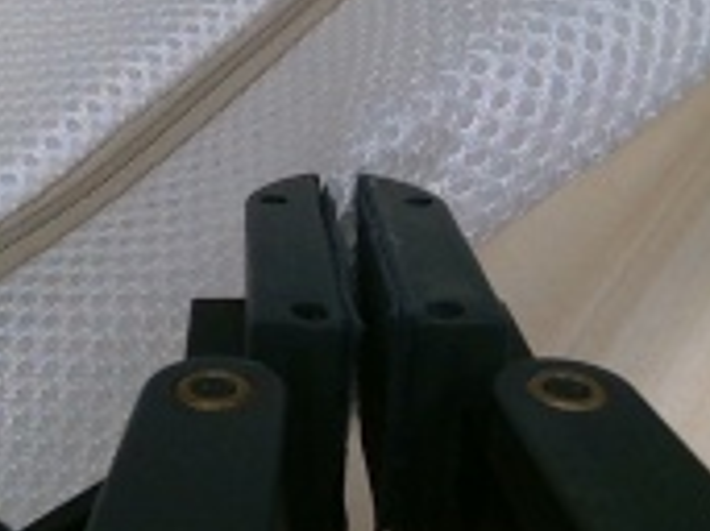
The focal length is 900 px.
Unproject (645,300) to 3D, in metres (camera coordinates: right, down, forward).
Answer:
(0.055, 0.007, 0.176)

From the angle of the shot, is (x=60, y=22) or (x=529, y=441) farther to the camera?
(x=60, y=22)

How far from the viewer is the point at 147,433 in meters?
0.068

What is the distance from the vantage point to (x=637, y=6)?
12.7 centimetres

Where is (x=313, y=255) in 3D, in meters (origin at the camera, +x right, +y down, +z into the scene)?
(-0.004, -0.001, 0.094)

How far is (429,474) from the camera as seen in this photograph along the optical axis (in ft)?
0.279

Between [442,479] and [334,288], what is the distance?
21 mm

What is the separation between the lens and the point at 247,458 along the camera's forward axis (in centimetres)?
6.6

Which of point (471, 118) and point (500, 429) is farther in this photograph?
point (471, 118)

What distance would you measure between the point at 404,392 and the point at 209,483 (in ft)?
0.083

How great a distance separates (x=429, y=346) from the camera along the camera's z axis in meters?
0.082

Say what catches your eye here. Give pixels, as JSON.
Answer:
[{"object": "beige zip", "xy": [85, 172]}]

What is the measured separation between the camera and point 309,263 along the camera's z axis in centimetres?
9.2

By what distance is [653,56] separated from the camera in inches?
4.99

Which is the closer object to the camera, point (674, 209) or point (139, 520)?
point (139, 520)

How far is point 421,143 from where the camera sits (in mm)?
120

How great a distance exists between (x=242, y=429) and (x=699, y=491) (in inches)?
1.29

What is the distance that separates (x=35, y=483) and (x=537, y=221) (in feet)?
0.356
